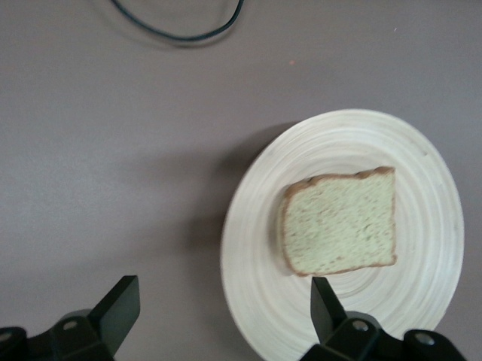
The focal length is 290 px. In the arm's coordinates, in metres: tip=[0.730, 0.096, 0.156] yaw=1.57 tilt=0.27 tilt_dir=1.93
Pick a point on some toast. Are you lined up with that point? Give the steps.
Toast: at (341, 222)
Where the gripper would land: (197, 243)
Error right in the picture: about 0.157 m
Error up in the picture: about 0.018 m
Picture right, in the arm's axes = (cos(yaw), sin(yaw)) = (cos(1.57), sin(1.57)) = (0.001, 1.000)
Picture up, in the arm's axes = (-sin(yaw), cos(yaw)) = (-1.000, 0.001)
Move = error right * picture right + error up * picture up = 0.157 * (0.001, 1.000) + 0.018 * (-1.000, 0.001) = (-0.018, 0.157) m
Target = tip + move = (0.730, 0.096) + (-0.018, 0.157) = (0.712, 0.253) m
Length of the move = sqrt((-0.018)^2 + 0.157^2) = 0.158 m
Lined up (within 0.02 m)? 0.158 >= 0.02, so no
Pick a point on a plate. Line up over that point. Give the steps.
Plate: at (422, 165)
Where the gripper would land: (197, 243)
Error right in the picture: about 0.266 m
Error up in the picture: about 0.081 m
Picture right, in the arm's axes = (cos(yaw), sin(yaw)) = (cos(1.57), sin(1.57)) = (0.001, 1.000)
Picture up, in the arm's axes = (-sin(yaw), cos(yaw)) = (-1.000, 0.001)
Move = error right * picture right + error up * picture up = 0.266 * (0.001, 1.000) + 0.081 * (-1.000, 0.001) = (-0.081, 0.266) m
Target = tip + move = (0.730, 0.096) + (-0.081, 0.266) = (0.649, 0.362) m
Length of the move = sqrt((-0.081)^2 + 0.266^2) = 0.278 m
Lined up already (within 0.02 m)? 0.278 >= 0.02, so no
